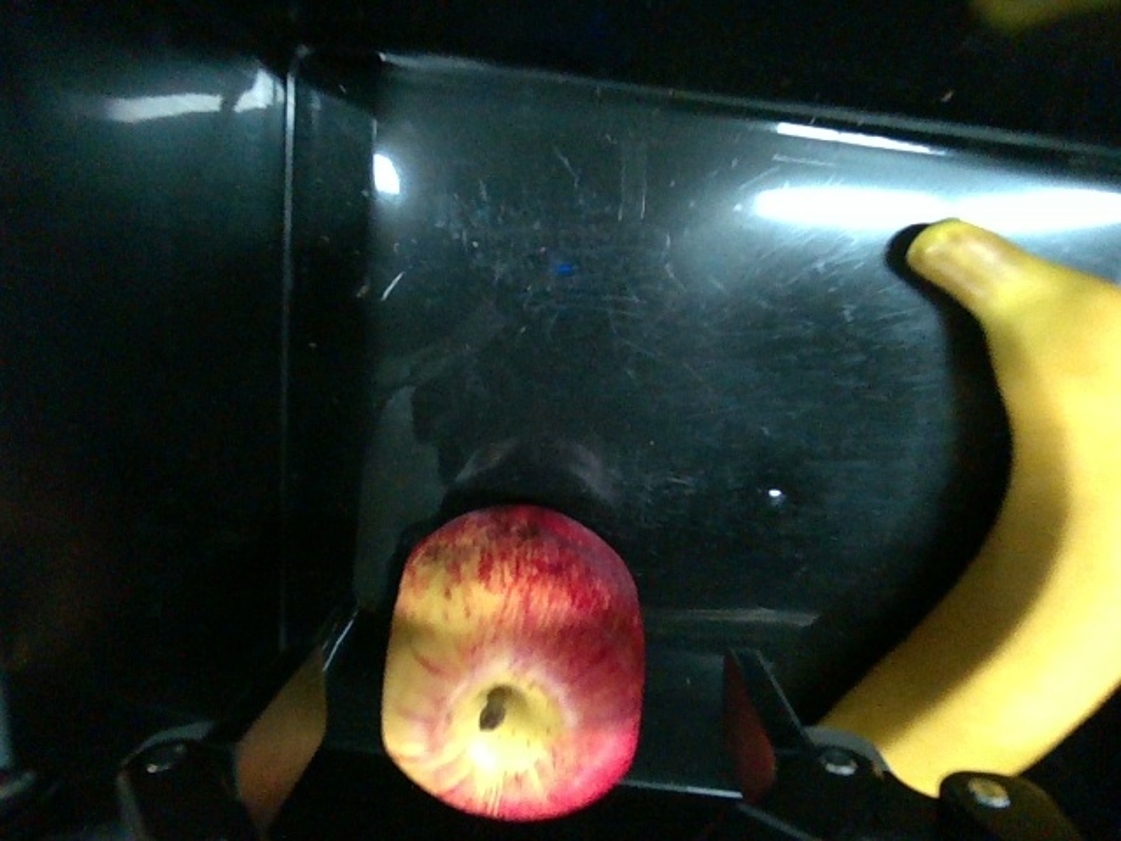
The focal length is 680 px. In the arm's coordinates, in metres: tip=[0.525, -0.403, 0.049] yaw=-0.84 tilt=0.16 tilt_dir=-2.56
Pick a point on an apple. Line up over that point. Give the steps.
Apple: at (515, 657)
Spot straight below the gripper: (523, 684)
Offset right in the image ≈ 0.001 m
Offset up in the image ≈ 0.016 m
Image right, in the arm's axes = (cos(yaw), sin(yaw)) = (cos(-0.84), sin(-0.84)) = (0.667, -0.745)
Image up, in the arm's axes = (-sin(yaw), cos(yaw)) = (0.745, 0.667)
Move = offset right × image right + offset up × image up = 0.001 × (0.667, -0.745) + 0.016 × (0.745, 0.667) = (0.013, 0.010) m
Target = tip + move = (0.525, -0.403) + (0.013, 0.010) = (0.538, -0.393) m
Length of the move = √(0.013² + 0.010²) = 0.016 m
Lined up to begin with (within 0.02 m)? 0.016 < 0.02, so yes
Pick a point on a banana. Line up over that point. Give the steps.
Banana: at (1013, 657)
Spot straight below the gripper: (523, 684)
Offset right in the image ≈ 0.128 m
Offset up in the image ≈ -0.003 m
Image right, in the arm's axes = (cos(yaw), sin(yaw)) = (cos(-0.84), sin(-0.84)) = (0.667, -0.745)
Image up, in the arm's axes = (-sin(yaw), cos(yaw)) = (0.745, 0.667)
Move = offset right × image right + offset up × image up = 0.128 × (0.667, -0.745) + (-0.003) × (0.745, 0.667) = (0.083, -0.097) m
Target = tip + move = (0.525, -0.403) + (0.083, -0.097) = (0.608, -0.500) m
Length of the move = √(0.083² + (-0.097)²) = 0.128 m
Lined up to begin with (within 0.02 m)? 0.128 ≥ 0.02, so no
